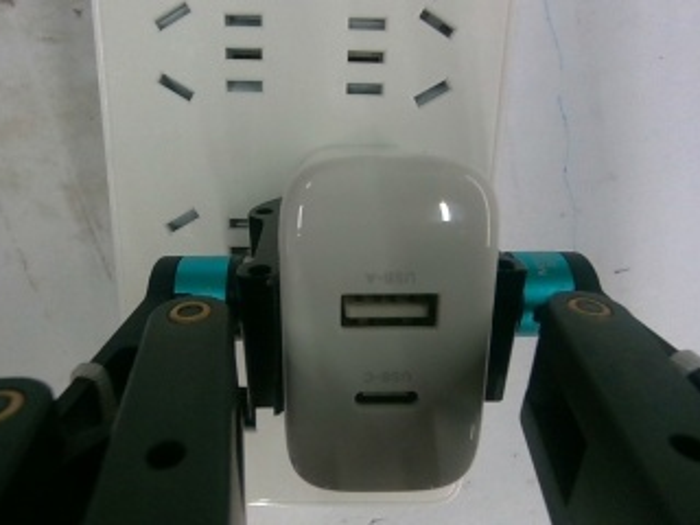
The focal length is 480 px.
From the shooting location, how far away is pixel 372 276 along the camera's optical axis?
0.249 ft

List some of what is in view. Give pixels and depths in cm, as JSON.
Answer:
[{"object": "white USB charger", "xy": [390, 318], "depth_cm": 7.9}]

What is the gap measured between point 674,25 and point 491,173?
73 mm

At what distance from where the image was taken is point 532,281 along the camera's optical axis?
88 mm

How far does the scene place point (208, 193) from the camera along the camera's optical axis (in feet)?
0.340

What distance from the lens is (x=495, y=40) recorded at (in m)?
0.099

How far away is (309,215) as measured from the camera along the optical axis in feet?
0.241

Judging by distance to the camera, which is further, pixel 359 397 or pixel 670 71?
pixel 670 71

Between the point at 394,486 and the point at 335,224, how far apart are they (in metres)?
0.048

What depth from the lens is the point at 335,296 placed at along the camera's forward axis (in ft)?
0.251

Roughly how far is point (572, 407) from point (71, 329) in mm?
137

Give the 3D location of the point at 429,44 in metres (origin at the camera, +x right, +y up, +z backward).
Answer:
(0.016, 0.045, -0.099)

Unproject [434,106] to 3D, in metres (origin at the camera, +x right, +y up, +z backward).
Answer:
(0.018, 0.033, -0.102)

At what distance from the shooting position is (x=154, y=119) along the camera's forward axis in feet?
0.325

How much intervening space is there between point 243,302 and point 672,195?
129 mm

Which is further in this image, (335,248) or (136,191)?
(136,191)

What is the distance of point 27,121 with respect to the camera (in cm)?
12.4

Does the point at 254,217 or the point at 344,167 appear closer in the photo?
the point at 344,167
